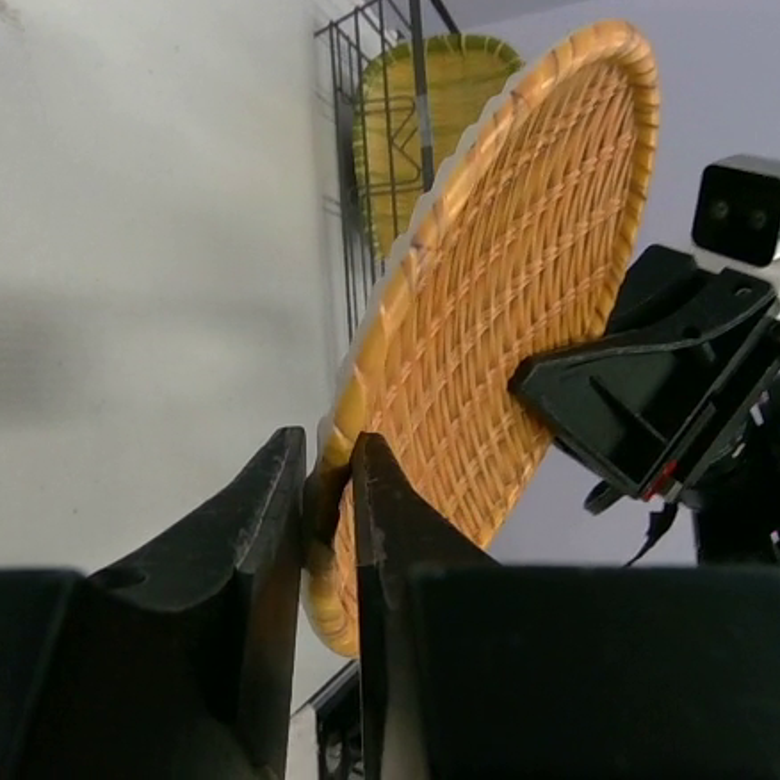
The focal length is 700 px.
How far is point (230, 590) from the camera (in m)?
0.067
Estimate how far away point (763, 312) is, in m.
0.267
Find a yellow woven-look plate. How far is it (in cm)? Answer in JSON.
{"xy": [511, 262], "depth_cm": 19.4}
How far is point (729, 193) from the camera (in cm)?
30.5
